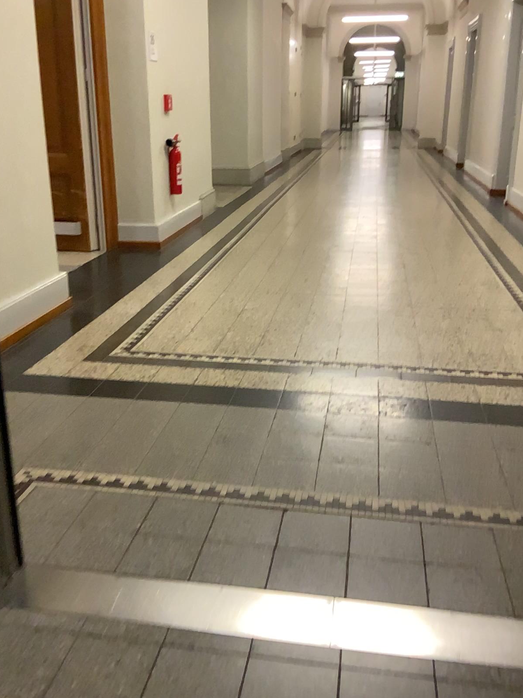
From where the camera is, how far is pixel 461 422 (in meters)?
2.69

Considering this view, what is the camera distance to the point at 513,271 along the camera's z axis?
4.87 m

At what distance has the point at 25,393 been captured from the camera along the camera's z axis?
2963mm

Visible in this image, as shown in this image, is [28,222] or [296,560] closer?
[296,560]

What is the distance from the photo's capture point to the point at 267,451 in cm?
246

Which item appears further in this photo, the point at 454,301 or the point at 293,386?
the point at 454,301

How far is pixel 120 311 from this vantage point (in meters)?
4.04

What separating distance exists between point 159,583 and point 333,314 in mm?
2439

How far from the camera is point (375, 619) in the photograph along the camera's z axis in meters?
1.67

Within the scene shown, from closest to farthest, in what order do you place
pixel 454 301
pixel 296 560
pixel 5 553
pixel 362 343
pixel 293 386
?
pixel 5 553 → pixel 296 560 → pixel 293 386 → pixel 362 343 → pixel 454 301

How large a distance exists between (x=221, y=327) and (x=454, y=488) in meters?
1.83

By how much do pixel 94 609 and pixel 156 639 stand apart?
0.63 feet

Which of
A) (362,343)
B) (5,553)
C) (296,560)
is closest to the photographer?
(5,553)

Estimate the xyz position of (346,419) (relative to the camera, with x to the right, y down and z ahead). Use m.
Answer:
(0.33, 0.27, 2.72)

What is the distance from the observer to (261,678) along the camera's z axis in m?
1.50

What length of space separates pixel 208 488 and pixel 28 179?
7.25 ft

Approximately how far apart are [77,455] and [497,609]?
143cm

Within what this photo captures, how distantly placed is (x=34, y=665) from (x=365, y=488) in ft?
3.64

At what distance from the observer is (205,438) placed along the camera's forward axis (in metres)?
2.55

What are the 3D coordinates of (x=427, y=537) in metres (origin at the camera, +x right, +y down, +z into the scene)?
(0.47, 0.53, 1.99)

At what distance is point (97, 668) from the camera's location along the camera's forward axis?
1523mm

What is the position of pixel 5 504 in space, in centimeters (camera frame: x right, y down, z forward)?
(-62, 38, 169)

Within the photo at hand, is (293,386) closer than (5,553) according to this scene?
No
